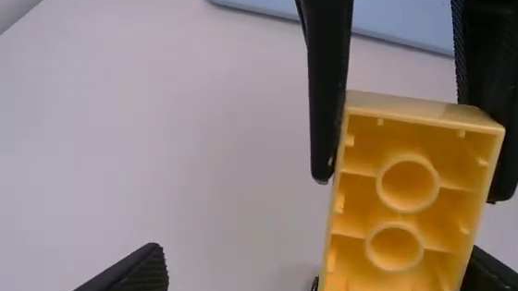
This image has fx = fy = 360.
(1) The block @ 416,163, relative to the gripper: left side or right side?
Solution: right
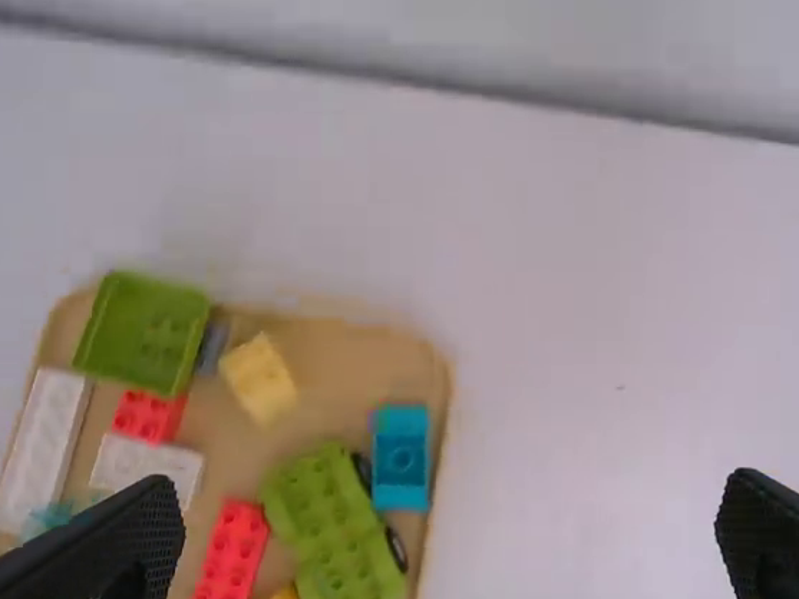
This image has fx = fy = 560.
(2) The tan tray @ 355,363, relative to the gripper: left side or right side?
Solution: left
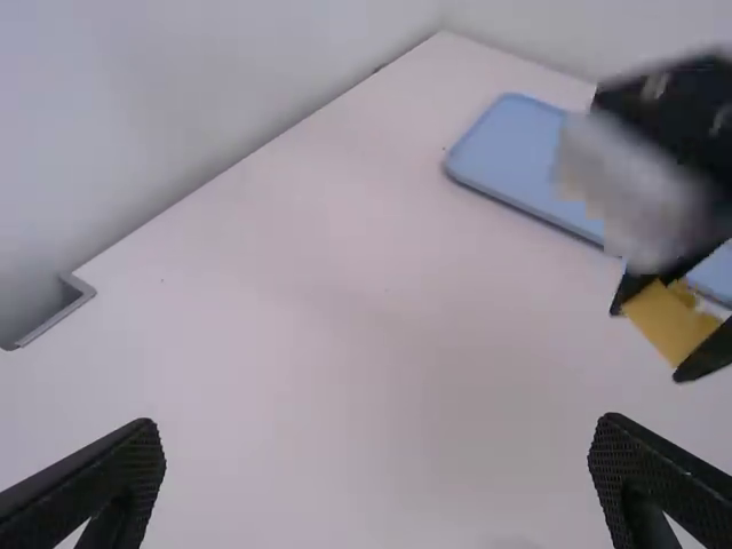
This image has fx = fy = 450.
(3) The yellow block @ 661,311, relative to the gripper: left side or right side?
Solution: right
